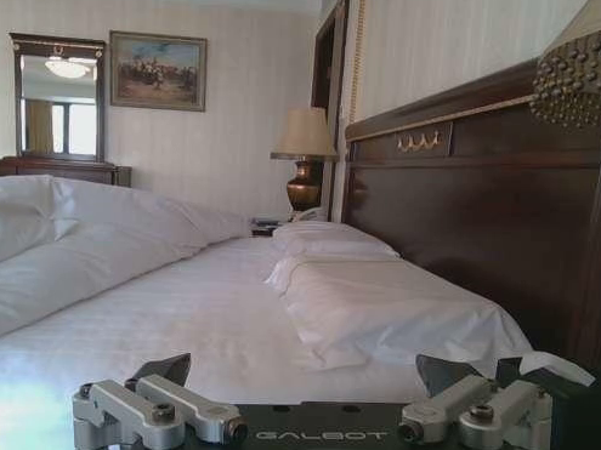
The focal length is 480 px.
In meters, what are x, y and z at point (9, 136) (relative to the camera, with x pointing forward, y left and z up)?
(3.940, 2.455, 0.748)

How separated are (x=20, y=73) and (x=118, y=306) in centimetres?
360.6

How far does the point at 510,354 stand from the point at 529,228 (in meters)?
0.288

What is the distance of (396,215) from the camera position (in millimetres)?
1852

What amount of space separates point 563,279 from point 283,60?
12.056ft

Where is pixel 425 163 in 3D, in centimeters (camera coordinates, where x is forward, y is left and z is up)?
(159.5, -41.0, 20.2)

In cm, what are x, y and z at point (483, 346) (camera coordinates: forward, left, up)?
(88.7, -34.2, -22.8)

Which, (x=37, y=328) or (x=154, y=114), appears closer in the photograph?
(x=37, y=328)

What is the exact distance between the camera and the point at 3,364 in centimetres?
76.0

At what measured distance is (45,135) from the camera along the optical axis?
155.66 inches

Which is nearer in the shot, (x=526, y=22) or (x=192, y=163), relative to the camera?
(x=526, y=22)

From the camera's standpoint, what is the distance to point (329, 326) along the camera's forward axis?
0.888 m

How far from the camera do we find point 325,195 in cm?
325.2

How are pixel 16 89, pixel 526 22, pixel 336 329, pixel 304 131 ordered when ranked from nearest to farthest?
pixel 336 329
pixel 526 22
pixel 304 131
pixel 16 89

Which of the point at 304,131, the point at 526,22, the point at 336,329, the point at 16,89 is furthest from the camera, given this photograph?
the point at 16,89

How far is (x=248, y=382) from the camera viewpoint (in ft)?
2.543

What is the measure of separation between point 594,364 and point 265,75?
12.479 ft

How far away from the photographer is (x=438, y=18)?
165.9cm

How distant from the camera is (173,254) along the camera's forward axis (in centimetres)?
163.8

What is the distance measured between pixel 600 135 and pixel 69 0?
4.215 m

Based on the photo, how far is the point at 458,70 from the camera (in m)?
1.492

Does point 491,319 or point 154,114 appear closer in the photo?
point 491,319

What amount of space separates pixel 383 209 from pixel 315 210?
32.56 inches
